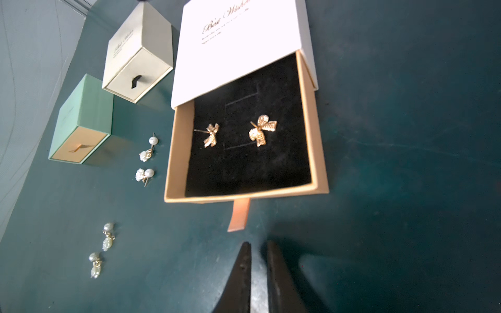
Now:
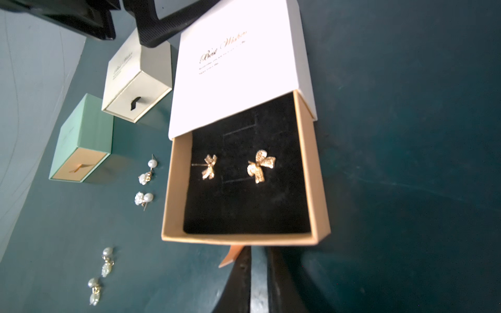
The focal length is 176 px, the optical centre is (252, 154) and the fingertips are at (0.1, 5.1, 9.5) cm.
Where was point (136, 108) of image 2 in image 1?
[137, 87]
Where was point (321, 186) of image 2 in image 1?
[321, 148]
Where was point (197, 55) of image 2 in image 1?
[200, 26]
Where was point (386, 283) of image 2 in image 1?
[381, 235]
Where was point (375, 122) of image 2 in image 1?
[374, 88]
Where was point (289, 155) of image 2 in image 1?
[291, 117]
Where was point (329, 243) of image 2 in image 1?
[327, 202]
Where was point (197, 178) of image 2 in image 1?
[198, 147]
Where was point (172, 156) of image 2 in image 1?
[175, 125]
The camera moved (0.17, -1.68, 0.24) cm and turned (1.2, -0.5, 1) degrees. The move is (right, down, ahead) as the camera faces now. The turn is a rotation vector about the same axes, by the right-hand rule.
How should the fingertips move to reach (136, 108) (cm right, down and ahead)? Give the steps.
In image 1: (137, 87)
Lens distortion: small, but non-square pixels can throw off triangulation
Estimated depth ≈ 22.5 cm
Right of the camera ≈ -14.8 cm
Down from the camera ≈ -5.5 cm
Offset = (right, down, depth) - fingertips = (-14.8, -5.5, 22.5) - (0.1, 5.1, 9.5) = (-14.9, -10.6, 13.0) cm
If I closed now, would that point be between the fingertips? no
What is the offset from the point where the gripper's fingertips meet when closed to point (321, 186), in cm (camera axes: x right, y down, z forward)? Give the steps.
In image 1: (321, 148)
Lens distortion: small, but non-square pixels can throw off triangulation
Estimated depth ≈ 9.3 cm
Right of the camera = (x - centre x) × depth / focal length = (321 - 252) × 9.3 / 176 = 3.6 cm
Down from the camera = (y - centre y) × depth / focal length = (186 - 154) × 9.3 / 176 = 1.7 cm
Offset = (right, down, depth) - fingertips = (3.6, 1.7, 9.3) - (0.1, 5.1, 9.5) = (3.5, -3.4, -0.2) cm
If I closed now, would that point be between the fingertips? no
